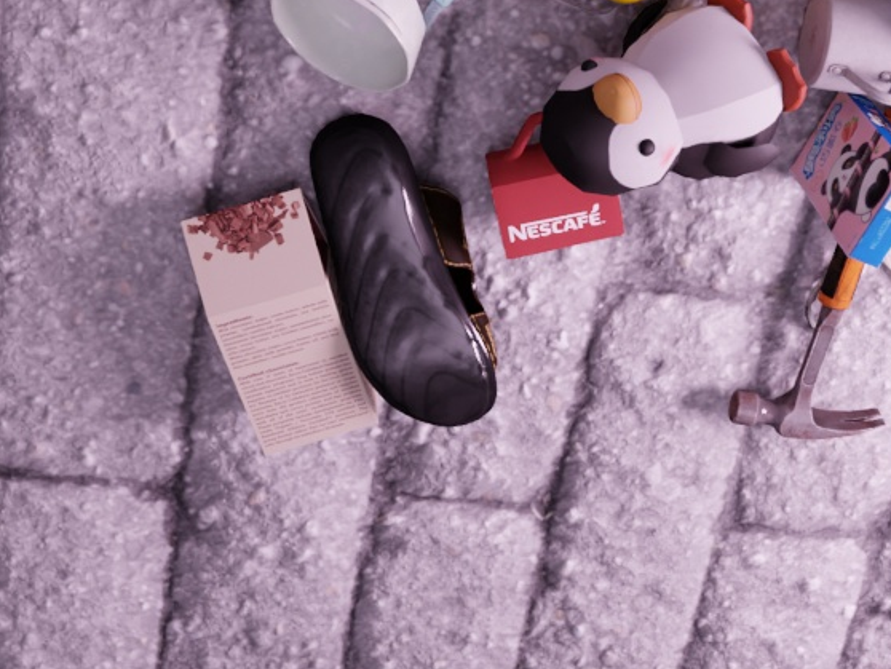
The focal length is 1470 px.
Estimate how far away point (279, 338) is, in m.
1.15
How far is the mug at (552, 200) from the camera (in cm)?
116.7
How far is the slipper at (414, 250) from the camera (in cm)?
117.9
